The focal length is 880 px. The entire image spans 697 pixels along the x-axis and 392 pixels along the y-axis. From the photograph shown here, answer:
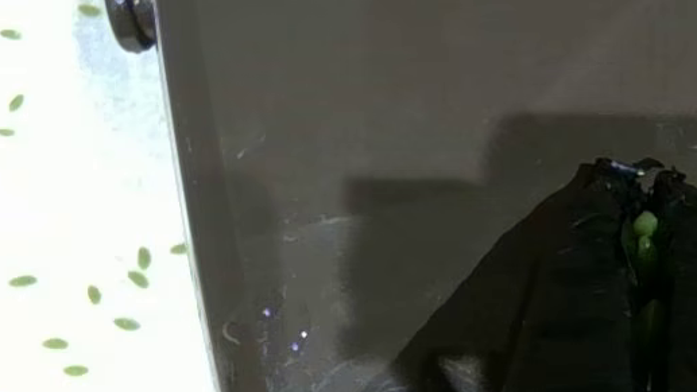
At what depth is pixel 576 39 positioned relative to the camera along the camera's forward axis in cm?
16.3

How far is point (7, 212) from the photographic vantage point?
346 millimetres

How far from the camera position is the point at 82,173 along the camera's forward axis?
0.348m

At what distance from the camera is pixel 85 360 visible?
0.326 m

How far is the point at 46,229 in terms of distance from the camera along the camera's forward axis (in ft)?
1.124

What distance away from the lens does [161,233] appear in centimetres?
33.8

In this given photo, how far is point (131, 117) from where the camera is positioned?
13.87 inches

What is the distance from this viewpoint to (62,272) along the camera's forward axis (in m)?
0.337
